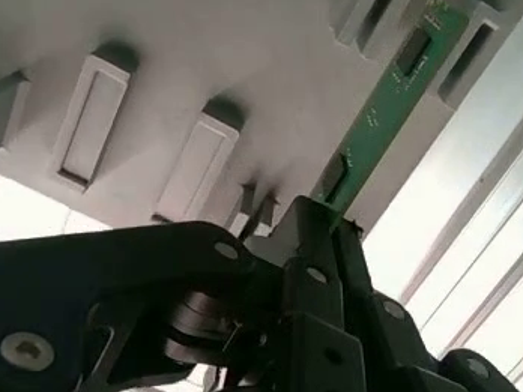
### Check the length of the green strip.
about 6.0 cm

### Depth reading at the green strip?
about 15.5 cm

